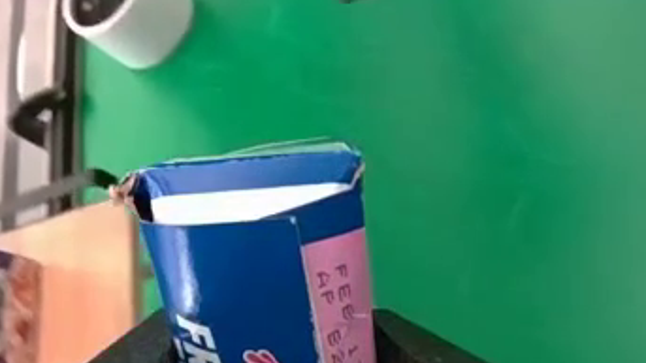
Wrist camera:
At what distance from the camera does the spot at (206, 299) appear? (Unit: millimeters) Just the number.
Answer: 84
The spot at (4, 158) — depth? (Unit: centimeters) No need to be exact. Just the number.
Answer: 195
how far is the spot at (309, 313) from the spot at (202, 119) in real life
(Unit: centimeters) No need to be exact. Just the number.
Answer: 47
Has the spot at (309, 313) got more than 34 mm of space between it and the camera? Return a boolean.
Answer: true
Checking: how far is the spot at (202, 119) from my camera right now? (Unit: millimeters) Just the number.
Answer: 539
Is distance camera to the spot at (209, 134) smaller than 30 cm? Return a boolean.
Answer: false
